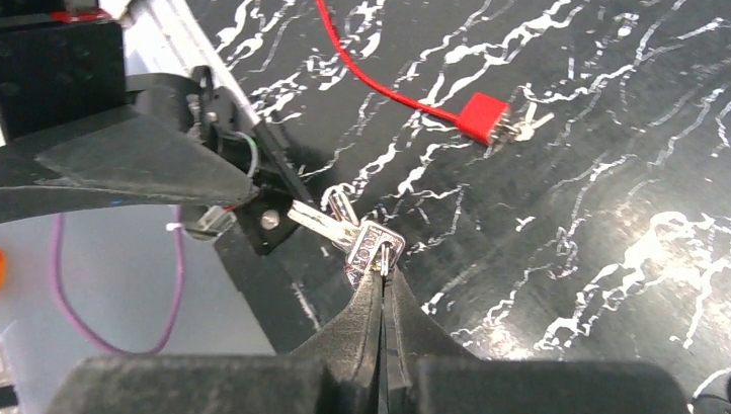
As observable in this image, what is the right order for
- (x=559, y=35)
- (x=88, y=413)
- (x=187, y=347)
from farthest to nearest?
1. (x=187, y=347)
2. (x=559, y=35)
3. (x=88, y=413)

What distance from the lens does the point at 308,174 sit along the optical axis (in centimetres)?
43.7

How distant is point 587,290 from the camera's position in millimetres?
307

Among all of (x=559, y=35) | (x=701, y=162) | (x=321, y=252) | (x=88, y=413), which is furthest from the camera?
(x=321, y=252)

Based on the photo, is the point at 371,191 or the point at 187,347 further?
the point at 187,347

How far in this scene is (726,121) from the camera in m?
0.286

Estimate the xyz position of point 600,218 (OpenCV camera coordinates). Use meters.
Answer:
(0.173, 0.008, 0.311)

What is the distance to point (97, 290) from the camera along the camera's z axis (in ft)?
1.815

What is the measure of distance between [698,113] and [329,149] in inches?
11.80

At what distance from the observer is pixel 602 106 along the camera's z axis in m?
0.324

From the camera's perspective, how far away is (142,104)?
1.148ft

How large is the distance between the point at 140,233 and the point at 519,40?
0.464 m

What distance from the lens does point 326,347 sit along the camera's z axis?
0.082 meters

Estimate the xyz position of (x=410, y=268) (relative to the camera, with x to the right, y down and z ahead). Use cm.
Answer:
(3.9, 5.3, 37.1)

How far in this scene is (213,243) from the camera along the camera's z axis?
47.6 centimetres

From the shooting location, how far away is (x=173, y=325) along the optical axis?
48.6 cm

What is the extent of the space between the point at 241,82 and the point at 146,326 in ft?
0.969

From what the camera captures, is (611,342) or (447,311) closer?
(611,342)

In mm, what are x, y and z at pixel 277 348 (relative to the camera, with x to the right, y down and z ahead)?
(-83, 135, 418)

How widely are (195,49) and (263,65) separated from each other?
11.5 centimetres

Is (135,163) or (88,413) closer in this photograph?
(88,413)

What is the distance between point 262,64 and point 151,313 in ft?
1.003

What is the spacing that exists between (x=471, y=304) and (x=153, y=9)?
0.554 meters
